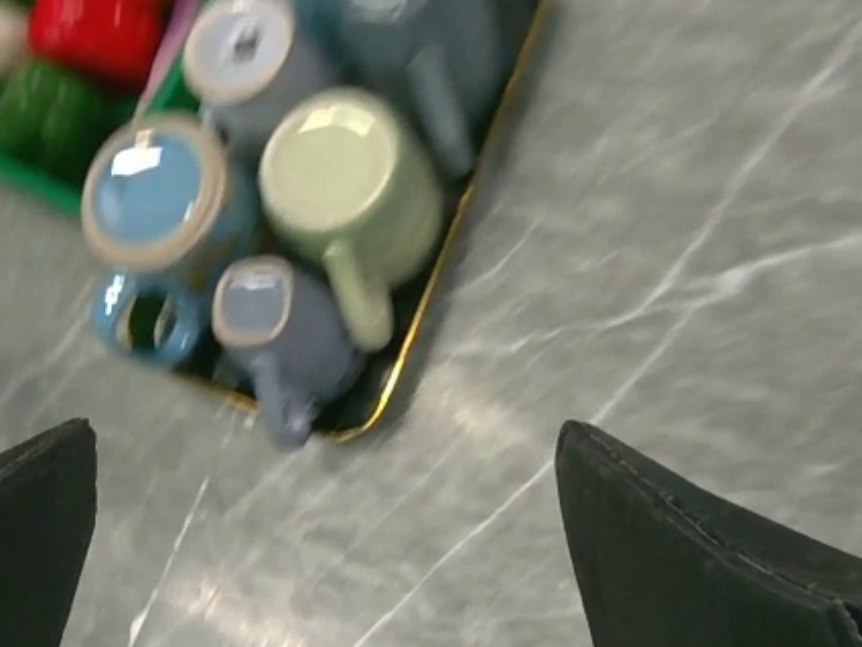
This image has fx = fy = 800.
How much is the width of the pale green mug at (349, 181)?
Approximately 0.083 m.
Compute the norm of the vector from the blue butterfly mug at (153, 201) to the small slate-blue mug at (276, 321).
Approximately 0.087 m.
